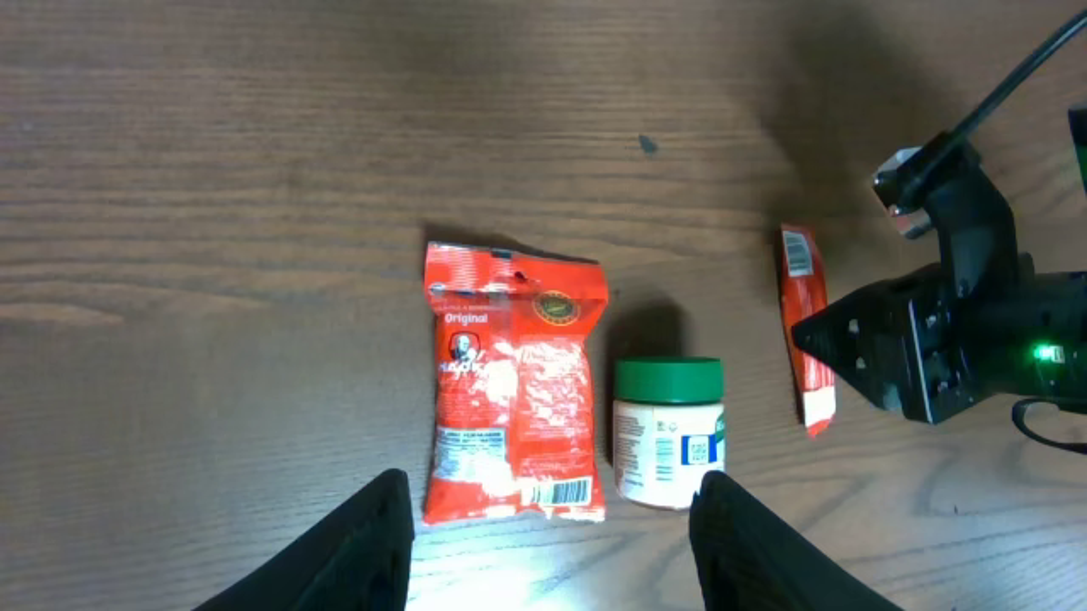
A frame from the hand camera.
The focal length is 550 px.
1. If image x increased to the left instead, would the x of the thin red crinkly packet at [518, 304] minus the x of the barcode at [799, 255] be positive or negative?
positive
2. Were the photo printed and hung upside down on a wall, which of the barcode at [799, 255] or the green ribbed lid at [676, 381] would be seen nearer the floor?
the barcode
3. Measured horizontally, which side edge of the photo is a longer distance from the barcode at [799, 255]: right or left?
left
